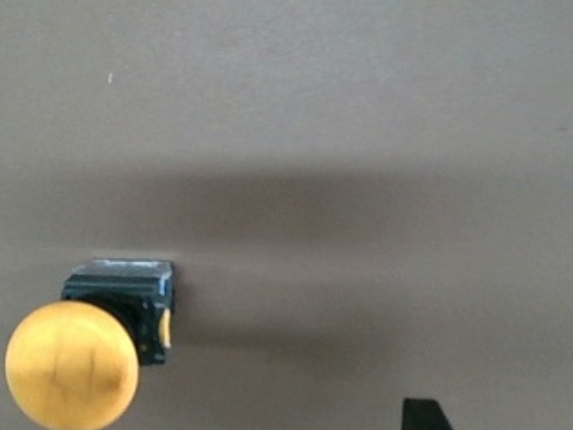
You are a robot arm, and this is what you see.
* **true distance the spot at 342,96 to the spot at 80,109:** 10.1 centimetres
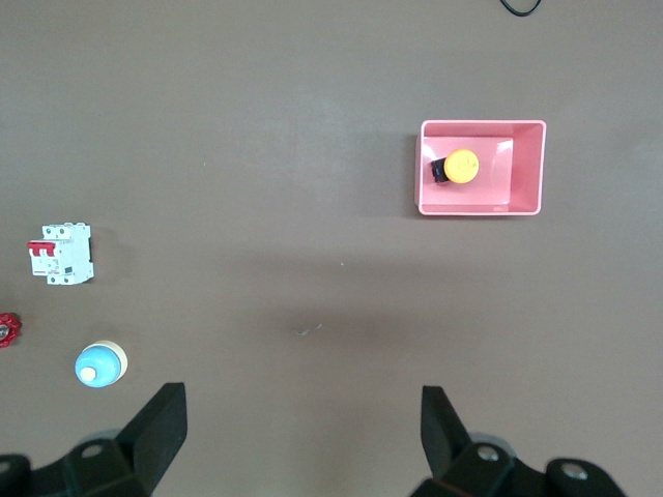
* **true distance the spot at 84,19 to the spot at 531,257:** 67.1 centimetres
